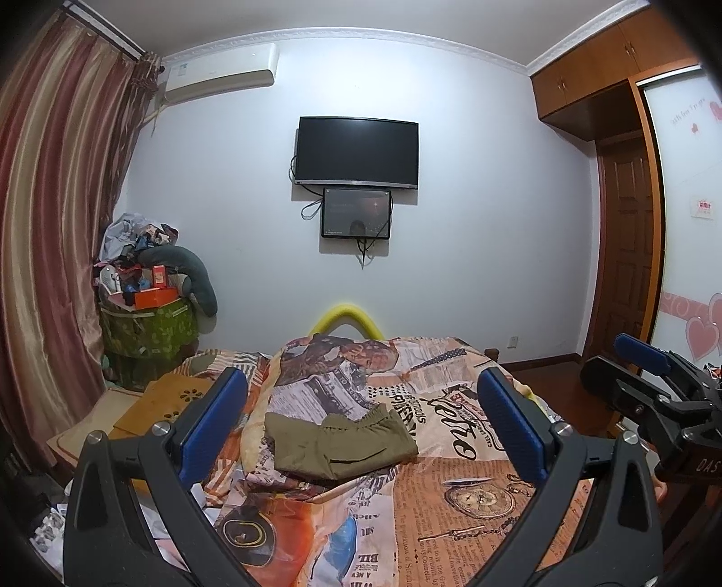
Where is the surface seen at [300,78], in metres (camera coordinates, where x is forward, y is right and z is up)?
(1.423, -0.411, 1.422)

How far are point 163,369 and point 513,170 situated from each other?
266.8cm

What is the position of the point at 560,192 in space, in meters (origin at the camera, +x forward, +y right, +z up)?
(1.728, 1.615, 0.807)

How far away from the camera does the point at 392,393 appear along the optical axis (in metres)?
0.816

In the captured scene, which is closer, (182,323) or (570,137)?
(182,323)

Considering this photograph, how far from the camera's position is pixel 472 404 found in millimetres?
705

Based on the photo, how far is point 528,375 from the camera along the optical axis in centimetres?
188.6

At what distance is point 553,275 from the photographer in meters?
1.853

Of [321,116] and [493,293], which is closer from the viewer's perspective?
[321,116]

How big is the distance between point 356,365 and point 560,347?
7.041ft

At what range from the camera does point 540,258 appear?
1813mm

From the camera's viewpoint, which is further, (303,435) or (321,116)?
(321,116)

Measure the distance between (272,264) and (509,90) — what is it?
7.346ft

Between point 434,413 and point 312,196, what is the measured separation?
1396 mm

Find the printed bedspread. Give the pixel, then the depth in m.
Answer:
(451, 496), 0.373 m

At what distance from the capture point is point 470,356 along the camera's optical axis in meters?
0.883

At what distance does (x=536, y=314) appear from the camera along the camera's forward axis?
190.7cm

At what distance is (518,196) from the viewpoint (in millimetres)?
1704
